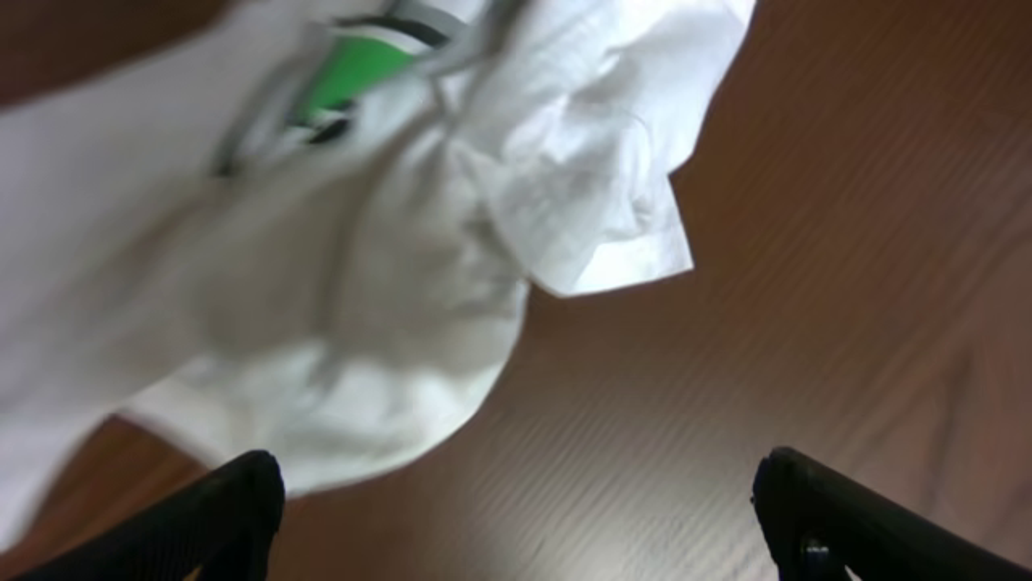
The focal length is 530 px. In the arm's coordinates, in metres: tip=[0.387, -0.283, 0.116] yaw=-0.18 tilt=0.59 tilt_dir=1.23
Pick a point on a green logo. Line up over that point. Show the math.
Green logo: at (347, 73)
Going straight down, the gripper lands at: (485, 412)
Error right in the image: about -0.054 m
Error up in the image: about 0.122 m
Image right, in the arm's axes = (cos(yaw), sin(yaw)) = (cos(-0.18), sin(-0.18)) = (0.984, -0.179)
Image up, in the arm's axes = (-sin(yaw), cos(yaw)) = (0.179, 0.984)
Move = error right * image right + error up * image up = -0.054 * (0.984, -0.179) + 0.122 * (0.179, 0.984) = (-0.031, 0.130) m
Target = tip + move = (0.387, -0.283) + (-0.031, 0.130) = (0.356, -0.153) m
Length of the move = sqrt((-0.031)^2 + 0.130^2) = 0.134 m
Already lined up (within 0.02 m)? 0.134 >= 0.02, so no
